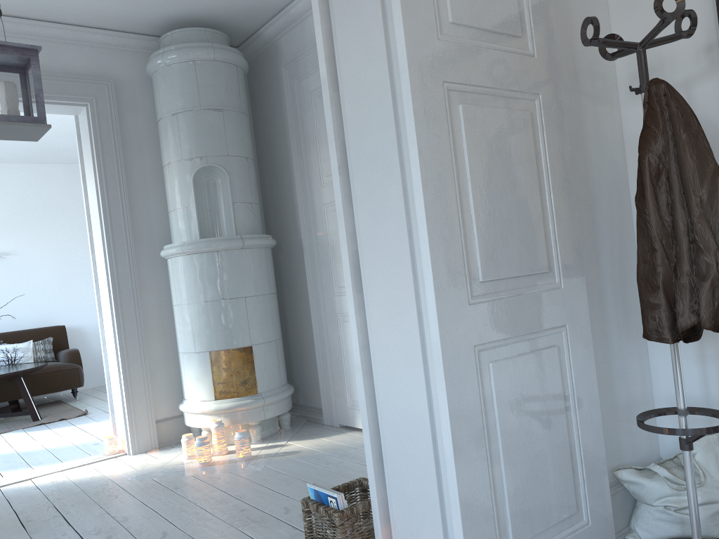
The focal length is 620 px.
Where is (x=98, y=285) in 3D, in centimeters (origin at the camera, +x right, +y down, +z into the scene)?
(-181, 4, 433)

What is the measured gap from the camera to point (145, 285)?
14.0 feet

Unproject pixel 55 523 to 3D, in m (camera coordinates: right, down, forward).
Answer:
(-1.43, 1.15, 2.94)

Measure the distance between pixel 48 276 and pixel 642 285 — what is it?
7.34 m

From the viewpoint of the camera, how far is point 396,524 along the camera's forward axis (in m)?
1.85

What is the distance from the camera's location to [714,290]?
1.67m

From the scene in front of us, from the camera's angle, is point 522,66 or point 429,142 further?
point 522,66

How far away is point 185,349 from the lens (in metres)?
4.05

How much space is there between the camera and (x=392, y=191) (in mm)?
1712

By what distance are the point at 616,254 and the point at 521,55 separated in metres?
0.83

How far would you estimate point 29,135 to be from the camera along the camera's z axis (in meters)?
2.48

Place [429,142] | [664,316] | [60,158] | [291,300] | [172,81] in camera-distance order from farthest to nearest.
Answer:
1. [60,158]
2. [291,300]
3. [172,81]
4. [664,316]
5. [429,142]

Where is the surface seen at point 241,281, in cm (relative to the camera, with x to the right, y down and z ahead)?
(-76, 0, 400)

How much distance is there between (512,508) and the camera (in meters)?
1.73

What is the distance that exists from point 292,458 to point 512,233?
227 cm

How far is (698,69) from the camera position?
2112mm

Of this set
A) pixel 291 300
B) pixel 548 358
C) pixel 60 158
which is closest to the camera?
pixel 548 358

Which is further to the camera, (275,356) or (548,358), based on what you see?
(275,356)

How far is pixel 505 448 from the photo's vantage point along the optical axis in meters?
1.73

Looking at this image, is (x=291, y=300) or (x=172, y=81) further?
(x=291, y=300)

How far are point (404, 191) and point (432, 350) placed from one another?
43 cm

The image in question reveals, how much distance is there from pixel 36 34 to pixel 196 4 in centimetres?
102

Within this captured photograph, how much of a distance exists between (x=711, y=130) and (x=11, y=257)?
24.3 ft
